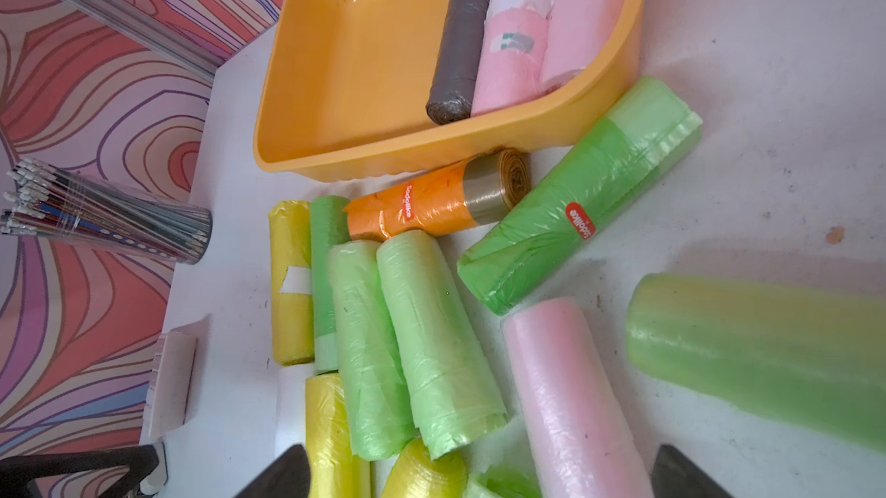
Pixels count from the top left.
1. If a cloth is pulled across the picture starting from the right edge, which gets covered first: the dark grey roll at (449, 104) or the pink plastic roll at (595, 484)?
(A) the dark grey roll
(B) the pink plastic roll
B
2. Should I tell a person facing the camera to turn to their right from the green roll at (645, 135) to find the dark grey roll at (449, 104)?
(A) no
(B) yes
B
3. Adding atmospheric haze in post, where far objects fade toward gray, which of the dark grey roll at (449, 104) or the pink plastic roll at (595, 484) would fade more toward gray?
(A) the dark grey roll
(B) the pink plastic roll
A
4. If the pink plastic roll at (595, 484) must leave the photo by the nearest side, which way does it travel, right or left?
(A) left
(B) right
B
